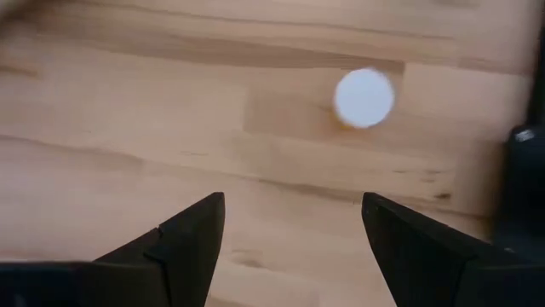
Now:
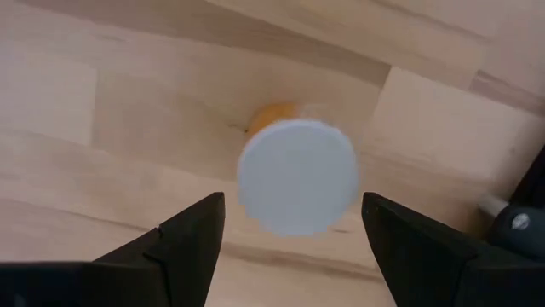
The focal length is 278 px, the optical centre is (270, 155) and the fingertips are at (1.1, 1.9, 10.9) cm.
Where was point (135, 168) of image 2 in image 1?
[269, 140]
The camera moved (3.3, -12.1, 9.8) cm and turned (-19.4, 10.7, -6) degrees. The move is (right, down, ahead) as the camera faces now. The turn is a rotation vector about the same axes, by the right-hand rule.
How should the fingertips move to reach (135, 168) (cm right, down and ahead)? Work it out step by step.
In image 1: (269, 140)
Lens distortion: small
Without the rotation = (269, 140) rotated by (19.4, -10.7, 6) degrees = (221, 36)
Shift in y = 36 - 168 = -132 px
Pixels from centre = 36 - 155 = -119 px
Depth = (focal length * move down - pixels from centre * move ahead) / shift = (278 * (-12.1) - (-119) * 9.8) / (-132) = (-3363.8 - (-1166.2)) / (-132) = -2197.6 / (-132) = 16.6 cm
Right of the camera = (x - centre x) * depth / focal length = (135 - 270) * 16.6 / 278 = -8.1 cm
Down from the camera = (y - centre y) * depth / focal length = (168 - 155) * 16.6 / 278 = 0.8 cm
Offset = (right, down, depth) - fingertips = (-8.1, 0.8, 16.6) - (1.1, 1.9, 10.9) = (-9.2, -1.1, 5.7) cm
Between the fingers? no
